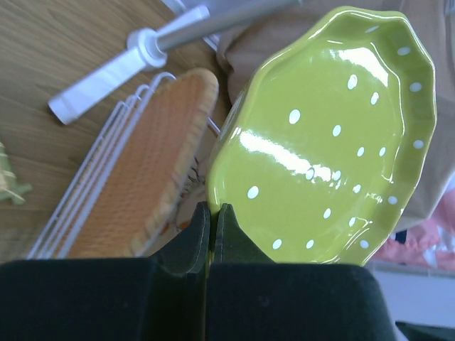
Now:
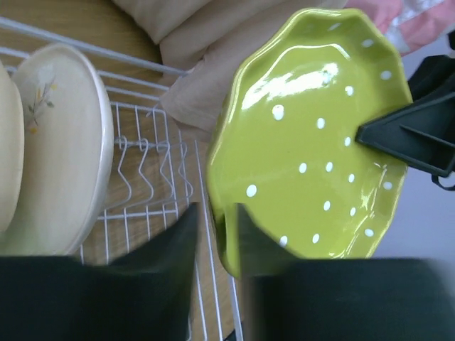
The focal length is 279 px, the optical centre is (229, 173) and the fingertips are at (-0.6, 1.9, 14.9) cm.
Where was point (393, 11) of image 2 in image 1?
[434, 239]
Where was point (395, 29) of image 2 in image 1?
[432, 251]
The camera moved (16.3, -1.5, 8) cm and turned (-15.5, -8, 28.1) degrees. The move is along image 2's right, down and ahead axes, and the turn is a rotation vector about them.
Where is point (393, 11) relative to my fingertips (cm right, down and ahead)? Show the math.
Match in image 1: (434, 239)
Lens distortion: small
Without the rotation = (434, 239) rotated by (15.5, 8, -28.1) degrees = (495, 39)
Parallax in x = 495 − 393 = 102 px
Pixels from centre = 495 − 229 = 266 px
Depth = (focal length × move right − pixels from centre × move ahead) / parallax = (279 × 16.3 − 266 × 8) / 102 = (4547.7 − 2128) / 102 = 2419.7 / 102 = 23.7 cm
Right of the camera ≈ 14.1 cm
Down from the camera ≈ -14.0 cm
Offset = (right, down, depth) − fingertips = (14.1, -14.0, 23.7) − (-0.6, 1.9, 14.9) = (14.7, -15.9, 8.8) cm
Between the fingers? no
